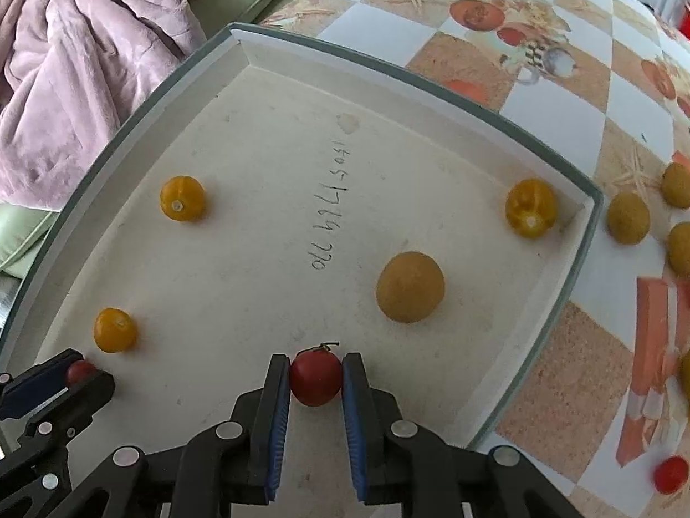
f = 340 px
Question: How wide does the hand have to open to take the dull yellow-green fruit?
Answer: 2.4 cm

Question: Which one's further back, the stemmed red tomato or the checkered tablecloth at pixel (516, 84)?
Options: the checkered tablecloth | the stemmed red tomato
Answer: the checkered tablecloth

